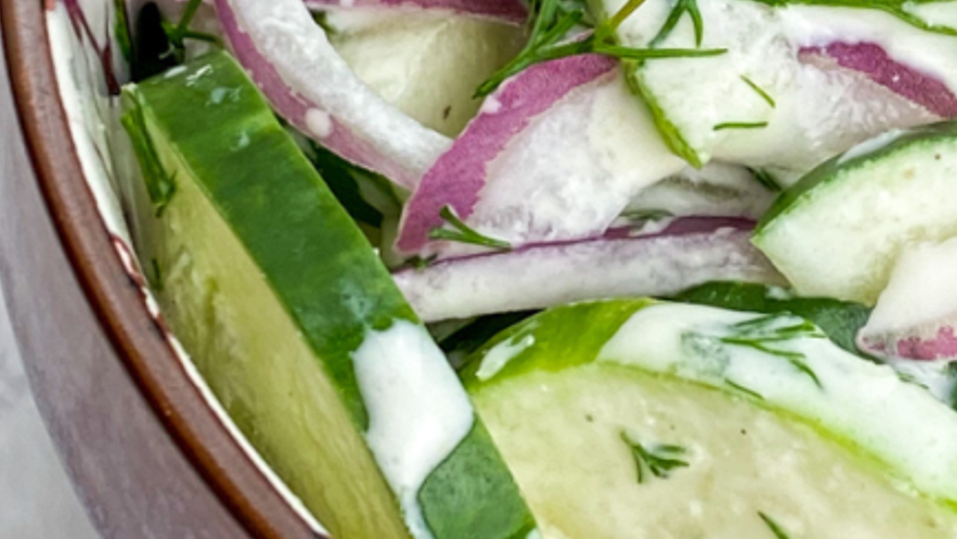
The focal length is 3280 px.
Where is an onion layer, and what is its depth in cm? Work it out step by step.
Pixel: (586, 268)
Edges: (405, 294), (754, 246)
Apparent size = √((754 - 405)² + (294 - 246)²) = 352 px
Real size ≈ 2.0 cm
Depth = focal length × real size / apparent size = 3280 × 2.0 / 352 = 18.6 cm
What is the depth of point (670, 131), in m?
0.18
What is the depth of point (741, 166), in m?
0.19
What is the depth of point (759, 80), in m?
0.19
